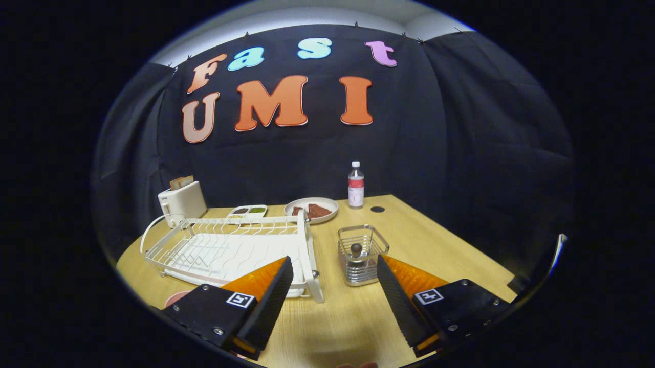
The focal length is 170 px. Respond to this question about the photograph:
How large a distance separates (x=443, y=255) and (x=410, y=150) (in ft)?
2.04

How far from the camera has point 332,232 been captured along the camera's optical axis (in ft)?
1.52

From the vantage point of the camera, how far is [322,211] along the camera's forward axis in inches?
22.87

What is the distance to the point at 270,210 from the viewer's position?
638 millimetres

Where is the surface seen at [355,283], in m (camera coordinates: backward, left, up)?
(-0.247, -0.041, -0.184)

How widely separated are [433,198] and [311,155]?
725 millimetres

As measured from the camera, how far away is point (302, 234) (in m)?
0.25

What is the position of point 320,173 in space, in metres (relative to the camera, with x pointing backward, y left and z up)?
(-0.743, 0.053, 0.088)

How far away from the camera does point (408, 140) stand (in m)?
0.74

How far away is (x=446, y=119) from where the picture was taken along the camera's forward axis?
705 millimetres

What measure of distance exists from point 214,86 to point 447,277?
4.021 ft

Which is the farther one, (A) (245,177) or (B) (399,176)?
(B) (399,176)

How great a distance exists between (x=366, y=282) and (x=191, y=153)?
0.97 metres

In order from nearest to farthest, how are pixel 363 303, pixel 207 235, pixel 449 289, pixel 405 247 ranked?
pixel 449 289 < pixel 363 303 < pixel 405 247 < pixel 207 235

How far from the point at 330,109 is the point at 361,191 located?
1.438 ft

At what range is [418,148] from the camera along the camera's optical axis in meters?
0.76

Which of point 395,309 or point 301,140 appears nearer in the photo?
point 395,309

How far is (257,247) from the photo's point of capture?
14.88 inches

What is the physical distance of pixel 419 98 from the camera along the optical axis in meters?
0.68

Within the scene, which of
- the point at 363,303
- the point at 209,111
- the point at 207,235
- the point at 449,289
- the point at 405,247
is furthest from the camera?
the point at 209,111

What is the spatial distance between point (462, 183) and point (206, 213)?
1.28 meters

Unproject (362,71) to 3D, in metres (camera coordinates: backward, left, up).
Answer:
(-0.615, -0.149, 0.676)

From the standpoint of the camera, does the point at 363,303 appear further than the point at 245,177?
No
